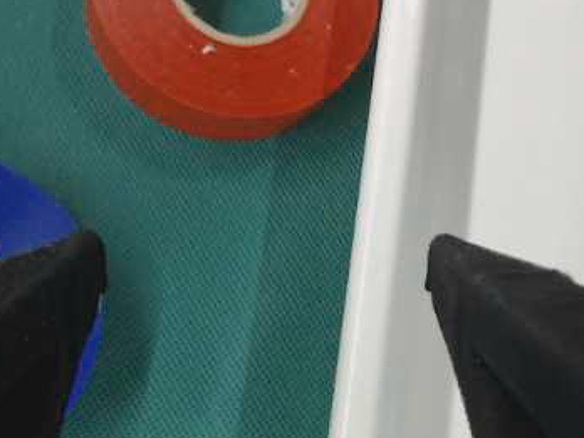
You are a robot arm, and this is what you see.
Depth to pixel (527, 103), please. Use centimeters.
Maybe 30.6 centimeters.

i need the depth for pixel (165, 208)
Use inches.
I'd say 10.8 inches.

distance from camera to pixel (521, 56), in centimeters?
Pixel (521, 56) sits about 30.9 centimeters away.

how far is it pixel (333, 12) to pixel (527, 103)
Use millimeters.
Around 65 millimeters.

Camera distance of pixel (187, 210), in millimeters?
Roughly 275 millimeters.

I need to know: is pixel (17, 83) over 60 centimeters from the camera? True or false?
False.

